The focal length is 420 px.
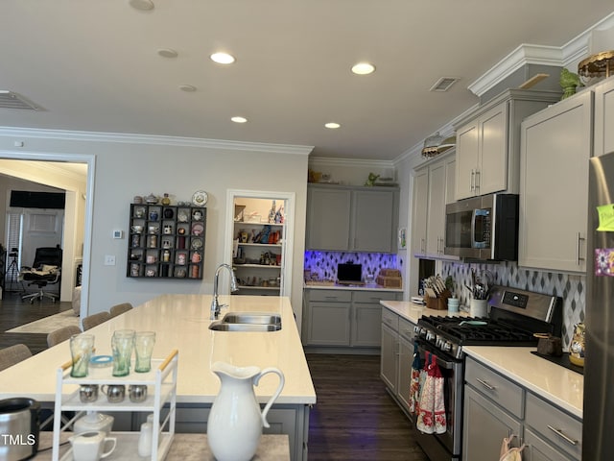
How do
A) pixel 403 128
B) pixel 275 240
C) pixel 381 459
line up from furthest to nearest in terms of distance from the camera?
pixel 275 240
pixel 403 128
pixel 381 459

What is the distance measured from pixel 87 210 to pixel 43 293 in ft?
16.6

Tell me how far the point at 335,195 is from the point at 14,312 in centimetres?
605

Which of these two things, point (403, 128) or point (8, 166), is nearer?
point (403, 128)

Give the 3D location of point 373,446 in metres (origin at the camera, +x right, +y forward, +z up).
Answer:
(0.48, 3.03, -1.55)

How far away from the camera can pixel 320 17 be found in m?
2.33

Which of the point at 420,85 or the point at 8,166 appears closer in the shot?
the point at 420,85

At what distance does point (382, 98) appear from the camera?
139 inches

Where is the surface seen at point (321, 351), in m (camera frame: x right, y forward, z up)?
(0.20, 5.61, -1.61)

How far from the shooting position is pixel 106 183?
5.12 meters

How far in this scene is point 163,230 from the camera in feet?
16.8

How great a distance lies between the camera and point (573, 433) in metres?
1.57

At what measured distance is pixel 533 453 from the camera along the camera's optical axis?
1790mm

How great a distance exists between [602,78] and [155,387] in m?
2.37

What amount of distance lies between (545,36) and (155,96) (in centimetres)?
299

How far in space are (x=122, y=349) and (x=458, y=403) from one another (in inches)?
77.9

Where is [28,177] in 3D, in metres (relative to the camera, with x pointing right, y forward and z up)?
(-5.15, 7.77, 0.98)

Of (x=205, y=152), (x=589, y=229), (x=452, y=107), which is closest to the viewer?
(x=589, y=229)

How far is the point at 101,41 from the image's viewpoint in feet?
8.92

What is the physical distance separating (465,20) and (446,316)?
2.12 m

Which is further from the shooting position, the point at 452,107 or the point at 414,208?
the point at 414,208

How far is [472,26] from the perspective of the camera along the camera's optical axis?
236 centimetres

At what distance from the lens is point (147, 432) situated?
1177 millimetres
